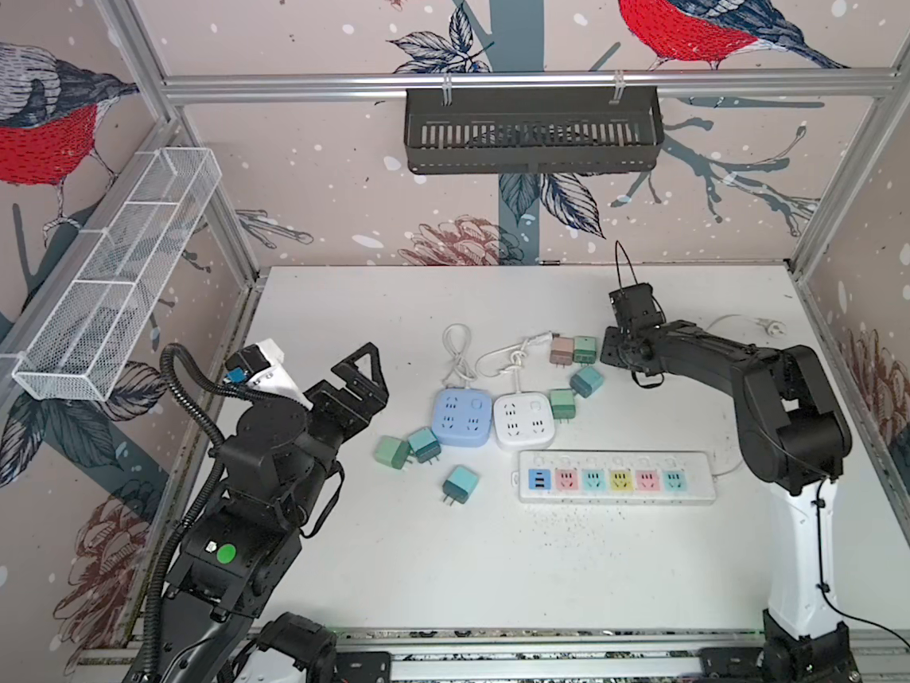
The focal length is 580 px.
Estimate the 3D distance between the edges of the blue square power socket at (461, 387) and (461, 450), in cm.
10.7
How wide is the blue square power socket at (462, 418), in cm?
10.3
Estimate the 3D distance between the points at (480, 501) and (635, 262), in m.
0.636
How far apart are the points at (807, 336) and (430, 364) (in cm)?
72.8
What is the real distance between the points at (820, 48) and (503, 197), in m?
0.583
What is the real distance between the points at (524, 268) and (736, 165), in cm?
46.8
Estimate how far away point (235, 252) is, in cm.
120.6
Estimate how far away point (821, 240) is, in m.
1.195
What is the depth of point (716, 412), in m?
1.004
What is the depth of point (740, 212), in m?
1.175
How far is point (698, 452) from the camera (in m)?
0.942
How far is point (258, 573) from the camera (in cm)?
47.8
